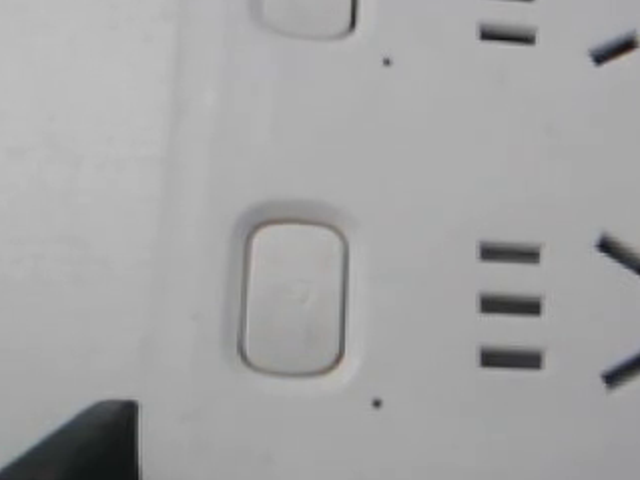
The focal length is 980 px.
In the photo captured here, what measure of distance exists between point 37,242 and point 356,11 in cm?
5.2

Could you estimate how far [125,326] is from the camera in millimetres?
130

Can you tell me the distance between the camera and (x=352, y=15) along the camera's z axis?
11.3 centimetres

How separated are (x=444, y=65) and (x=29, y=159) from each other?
0.059 meters

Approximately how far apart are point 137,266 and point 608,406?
0.212 feet

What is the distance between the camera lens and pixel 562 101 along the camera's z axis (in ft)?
0.363

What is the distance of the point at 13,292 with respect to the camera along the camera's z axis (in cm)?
13.1

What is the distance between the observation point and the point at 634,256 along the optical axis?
0.346 ft

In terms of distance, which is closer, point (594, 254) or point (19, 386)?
point (594, 254)

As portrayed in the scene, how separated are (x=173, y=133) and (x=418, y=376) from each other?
0.124ft

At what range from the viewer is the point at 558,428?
97mm

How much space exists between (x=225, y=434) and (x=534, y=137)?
46 millimetres

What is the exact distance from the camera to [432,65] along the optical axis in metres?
0.111

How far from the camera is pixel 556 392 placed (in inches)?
3.88

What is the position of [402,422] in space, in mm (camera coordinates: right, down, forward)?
(8, 18, 97)

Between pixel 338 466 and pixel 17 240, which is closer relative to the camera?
pixel 338 466

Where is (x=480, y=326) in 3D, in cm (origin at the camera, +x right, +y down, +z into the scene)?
(1.7, 0.9, 10.1)

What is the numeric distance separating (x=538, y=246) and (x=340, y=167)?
0.076 ft

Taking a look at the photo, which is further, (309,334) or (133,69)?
(133,69)

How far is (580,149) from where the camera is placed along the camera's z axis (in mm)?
109

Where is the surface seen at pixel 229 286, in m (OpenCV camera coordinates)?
(-0.009, 0.005, 0.102)
